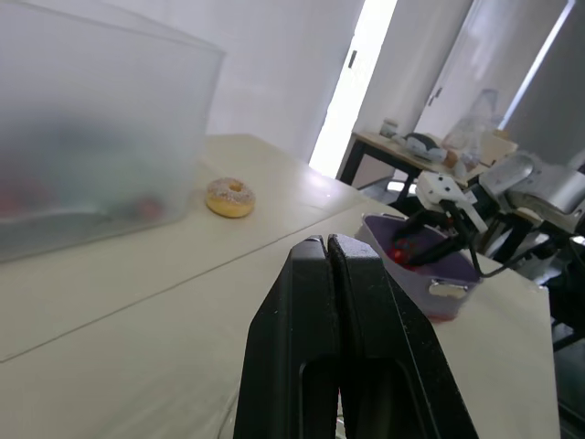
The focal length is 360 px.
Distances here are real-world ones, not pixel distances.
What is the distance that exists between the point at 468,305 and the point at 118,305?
0.450m

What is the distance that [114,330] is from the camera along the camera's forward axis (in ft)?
0.995

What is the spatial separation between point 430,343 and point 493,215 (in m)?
0.441

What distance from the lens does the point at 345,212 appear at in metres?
0.695

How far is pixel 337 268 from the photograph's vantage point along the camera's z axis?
7.5 centimetres

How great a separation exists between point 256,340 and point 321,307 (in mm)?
13

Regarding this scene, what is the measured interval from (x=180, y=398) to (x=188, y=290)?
0.127 meters

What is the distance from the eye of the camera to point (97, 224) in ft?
1.270

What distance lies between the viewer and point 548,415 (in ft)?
1.254

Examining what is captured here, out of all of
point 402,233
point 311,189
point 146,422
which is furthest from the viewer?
point 311,189

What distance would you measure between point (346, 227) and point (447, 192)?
24.1cm

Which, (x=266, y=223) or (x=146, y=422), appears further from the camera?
(x=266, y=223)

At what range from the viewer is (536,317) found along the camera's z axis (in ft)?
1.804

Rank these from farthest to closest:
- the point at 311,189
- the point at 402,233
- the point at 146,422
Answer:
the point at 311,189 → the point at 402,233 → the point at 146,422

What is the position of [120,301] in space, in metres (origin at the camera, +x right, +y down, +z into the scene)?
(-0.162, 0.076, 0.334)

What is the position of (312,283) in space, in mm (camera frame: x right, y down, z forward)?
(4, 12, 70)

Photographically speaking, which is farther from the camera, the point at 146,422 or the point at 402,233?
the point at 402,233

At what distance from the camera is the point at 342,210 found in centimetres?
70.0

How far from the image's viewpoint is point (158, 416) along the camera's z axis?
9.91 inches

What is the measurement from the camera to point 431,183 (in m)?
0.416

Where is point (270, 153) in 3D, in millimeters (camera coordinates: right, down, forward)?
(-56, -158, 857)

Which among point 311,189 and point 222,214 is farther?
point 311,189

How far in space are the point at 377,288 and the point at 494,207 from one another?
1.423 ft
